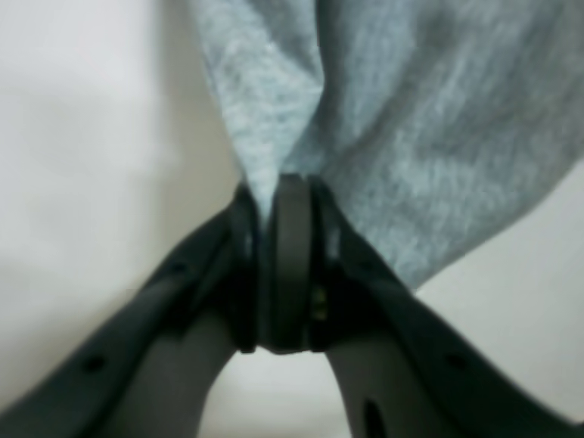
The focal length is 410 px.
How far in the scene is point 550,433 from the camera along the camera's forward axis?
0.169 ft

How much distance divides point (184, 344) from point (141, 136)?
125mm

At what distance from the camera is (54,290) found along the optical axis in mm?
213

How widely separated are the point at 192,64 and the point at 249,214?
94 millimetres

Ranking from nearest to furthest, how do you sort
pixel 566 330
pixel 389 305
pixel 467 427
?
pixel 467 427 < pixel 389 305 < pixel 566 330

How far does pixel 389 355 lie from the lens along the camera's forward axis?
0.070 metres

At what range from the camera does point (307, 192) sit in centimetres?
9.8

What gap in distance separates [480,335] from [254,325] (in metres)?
0.119

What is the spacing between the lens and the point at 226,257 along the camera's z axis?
0.089m

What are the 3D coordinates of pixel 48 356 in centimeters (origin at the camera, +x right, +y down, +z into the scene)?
(-13.9, 7.8, 22.7)

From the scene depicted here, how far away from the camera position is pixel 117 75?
17.0 cm

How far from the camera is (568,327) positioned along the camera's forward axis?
0.163 meters

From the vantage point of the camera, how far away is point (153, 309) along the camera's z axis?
0.071m

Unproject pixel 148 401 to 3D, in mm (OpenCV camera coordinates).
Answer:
(-22, 28, 63)

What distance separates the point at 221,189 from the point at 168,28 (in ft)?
0.218

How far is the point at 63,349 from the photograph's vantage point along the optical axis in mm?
224

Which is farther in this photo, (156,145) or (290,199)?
(156,145)

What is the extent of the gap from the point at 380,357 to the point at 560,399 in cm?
14.6

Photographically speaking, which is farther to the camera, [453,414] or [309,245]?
[309,245]

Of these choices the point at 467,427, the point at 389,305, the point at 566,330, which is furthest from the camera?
the point at 566,330

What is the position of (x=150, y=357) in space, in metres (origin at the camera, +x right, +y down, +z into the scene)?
(-0.022, 0.022, 0.063)

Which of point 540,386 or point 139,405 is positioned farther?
point 540,386

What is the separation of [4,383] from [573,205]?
311 mm
